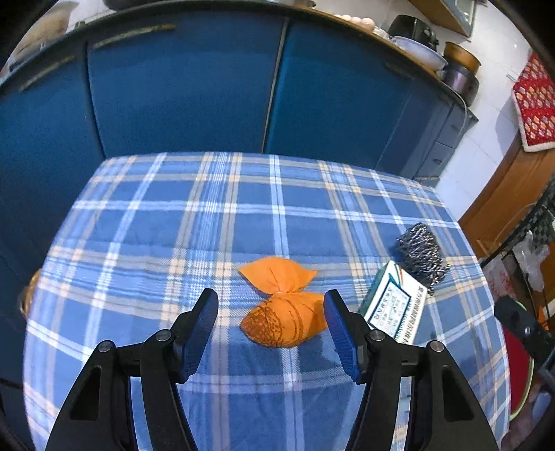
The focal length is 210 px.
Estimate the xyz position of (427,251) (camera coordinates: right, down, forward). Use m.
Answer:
(0.143, 0.013, 0.160)

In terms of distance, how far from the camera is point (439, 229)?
0.24 metres

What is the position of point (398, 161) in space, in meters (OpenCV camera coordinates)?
(0.527, -0.319, 0.744)

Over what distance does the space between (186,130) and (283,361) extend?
438 millimetres

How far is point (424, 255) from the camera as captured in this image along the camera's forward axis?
0.16 m

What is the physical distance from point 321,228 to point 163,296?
15.2 cm

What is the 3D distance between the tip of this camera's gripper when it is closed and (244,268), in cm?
3.6

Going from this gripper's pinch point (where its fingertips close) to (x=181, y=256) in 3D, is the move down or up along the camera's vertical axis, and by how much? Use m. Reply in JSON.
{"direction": "up", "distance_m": 0.019}

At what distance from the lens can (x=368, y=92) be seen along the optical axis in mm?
441

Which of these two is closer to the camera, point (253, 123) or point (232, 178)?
point (232, 178)

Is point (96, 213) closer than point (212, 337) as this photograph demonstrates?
No

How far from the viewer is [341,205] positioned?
23.0 cm

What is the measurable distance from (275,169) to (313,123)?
326 mm

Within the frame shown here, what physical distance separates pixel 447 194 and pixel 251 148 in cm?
130.1

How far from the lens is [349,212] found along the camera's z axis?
225 mm

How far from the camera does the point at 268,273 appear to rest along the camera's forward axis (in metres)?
0.15

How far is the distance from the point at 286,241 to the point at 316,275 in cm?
4.0

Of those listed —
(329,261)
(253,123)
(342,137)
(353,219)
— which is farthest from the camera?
(342,137)

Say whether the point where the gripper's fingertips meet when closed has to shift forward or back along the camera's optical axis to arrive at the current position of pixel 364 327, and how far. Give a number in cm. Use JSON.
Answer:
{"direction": "back", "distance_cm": 5.1}

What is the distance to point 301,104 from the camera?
0.43 meters

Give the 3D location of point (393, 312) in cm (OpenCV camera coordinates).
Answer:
(9.1, 5.6, 13.6)

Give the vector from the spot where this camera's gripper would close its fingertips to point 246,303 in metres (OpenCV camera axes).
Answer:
(-0.019, 0.013, 0.017)

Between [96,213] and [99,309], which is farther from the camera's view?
[96,213]

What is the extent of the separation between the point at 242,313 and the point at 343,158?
0.62 metres

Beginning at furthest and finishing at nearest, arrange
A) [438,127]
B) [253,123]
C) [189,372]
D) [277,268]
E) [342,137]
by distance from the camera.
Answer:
[438,127] → [342,137] → [253,123] → [277,268] → [189,372]

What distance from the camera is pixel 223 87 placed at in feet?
1.11

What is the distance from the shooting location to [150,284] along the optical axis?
5.63 inches
